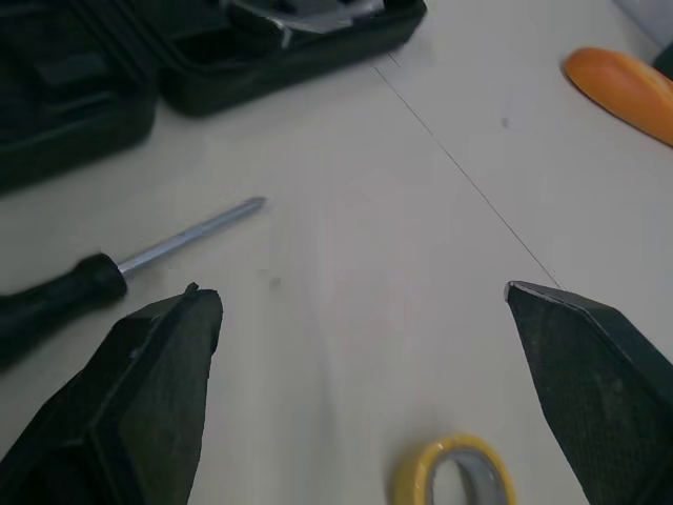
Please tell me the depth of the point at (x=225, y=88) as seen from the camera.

8.0 in.

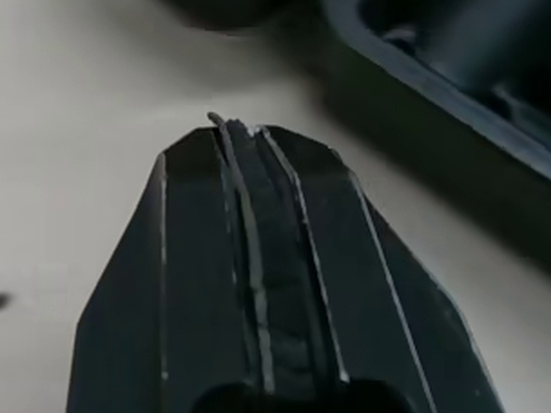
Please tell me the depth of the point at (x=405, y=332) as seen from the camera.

2.4 in.

